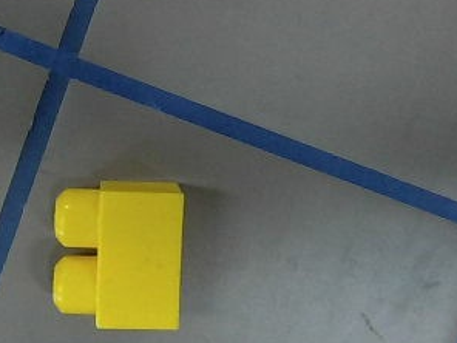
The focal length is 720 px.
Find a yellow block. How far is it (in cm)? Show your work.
Pixel: (127, 285)
Endpoints: (118, 183), (118, 328)
Span in pixels = 328 - 183 = 145 px
Real span ≈ 6.9 cm
Distance = focal length · real span / span in pixels = 720 · 6.9 / 145 = 34.3 cm
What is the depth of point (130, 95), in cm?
34.2
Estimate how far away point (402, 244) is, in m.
0.370
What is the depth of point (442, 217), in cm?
36.9
